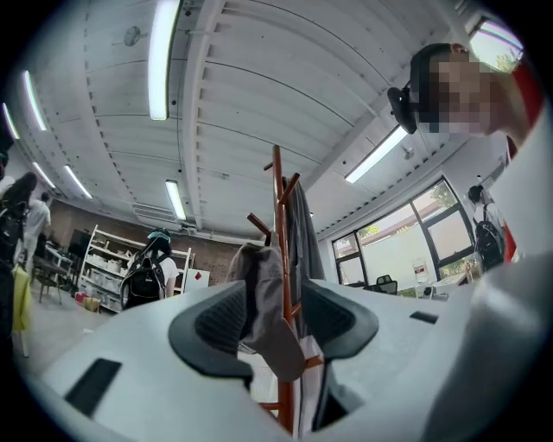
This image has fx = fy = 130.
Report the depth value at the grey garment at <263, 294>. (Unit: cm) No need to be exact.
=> ~20cm
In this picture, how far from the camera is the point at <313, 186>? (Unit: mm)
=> ~2169mm
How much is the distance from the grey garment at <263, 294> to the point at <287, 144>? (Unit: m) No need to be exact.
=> ~1.89m
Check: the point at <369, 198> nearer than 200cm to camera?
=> no
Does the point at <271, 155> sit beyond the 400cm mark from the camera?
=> no
